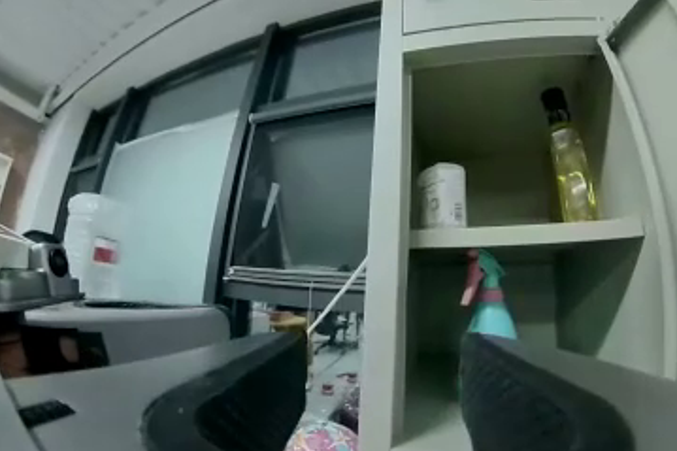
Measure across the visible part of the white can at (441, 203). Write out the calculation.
Real span ≈ 7.8 cm
Endpoints: (440, 163), (443, 227)
Span in the image = √((443 - 440)² + (227 - 163)²) = 64 px
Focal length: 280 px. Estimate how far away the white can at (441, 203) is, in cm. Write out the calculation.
Depth = focal length · real span / span in the image = 280 · 7.8 / 64 = 34.1 cm
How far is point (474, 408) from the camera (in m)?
0.083
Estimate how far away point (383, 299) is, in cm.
24.7
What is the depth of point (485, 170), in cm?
65.3
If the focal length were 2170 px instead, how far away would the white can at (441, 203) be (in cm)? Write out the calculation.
Depth = focal length · real span / span in the image = 2170 · 7.8 / 64 = 264.5 cm
